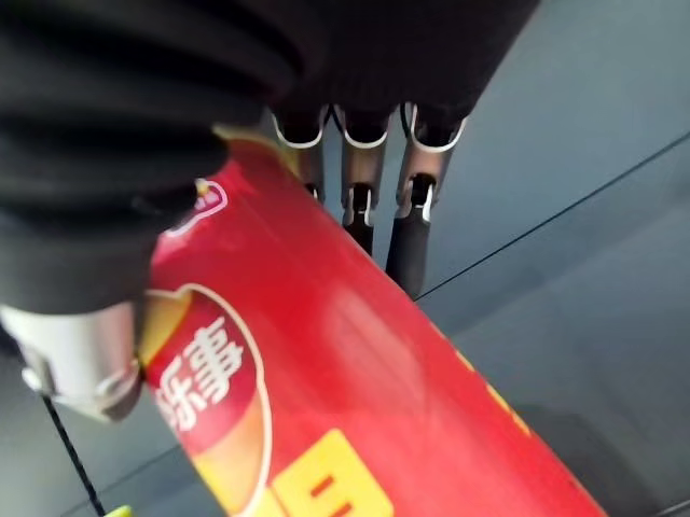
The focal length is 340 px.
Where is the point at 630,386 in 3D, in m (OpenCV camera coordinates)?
(0.201, 0.074, 0.226)

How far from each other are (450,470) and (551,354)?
22.1 cm

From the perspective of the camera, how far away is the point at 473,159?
258mm

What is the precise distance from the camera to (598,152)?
0.23 meters

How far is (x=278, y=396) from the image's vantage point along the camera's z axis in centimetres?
7.3

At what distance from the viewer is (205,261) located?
0.09 m

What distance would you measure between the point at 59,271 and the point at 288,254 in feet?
0.15

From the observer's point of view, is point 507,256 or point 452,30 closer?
point 452,30

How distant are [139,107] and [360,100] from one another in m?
0.05

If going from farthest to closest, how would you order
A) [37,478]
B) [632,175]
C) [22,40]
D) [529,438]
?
[37,478] → [632,175] → [529,438] → [22,40]

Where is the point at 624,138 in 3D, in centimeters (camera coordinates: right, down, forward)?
(19.7, -9.1, 22.6)

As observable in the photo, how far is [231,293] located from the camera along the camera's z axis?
3.21 inches

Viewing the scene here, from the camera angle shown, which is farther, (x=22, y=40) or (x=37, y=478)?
(x=37, y=478)

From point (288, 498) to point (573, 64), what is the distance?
0.31 meters

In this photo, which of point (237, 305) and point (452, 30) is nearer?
point (452, 30)

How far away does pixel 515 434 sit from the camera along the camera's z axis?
0.07m

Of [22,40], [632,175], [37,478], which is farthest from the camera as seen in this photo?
[37,478]

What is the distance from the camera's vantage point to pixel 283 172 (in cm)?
10.1

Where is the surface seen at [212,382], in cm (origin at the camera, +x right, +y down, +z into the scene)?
(-2.7, 2.5, 7.8)

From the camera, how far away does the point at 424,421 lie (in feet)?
0.23

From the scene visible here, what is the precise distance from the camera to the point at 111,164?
0.05m

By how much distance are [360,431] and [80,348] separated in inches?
2.34

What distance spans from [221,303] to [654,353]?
281 mm
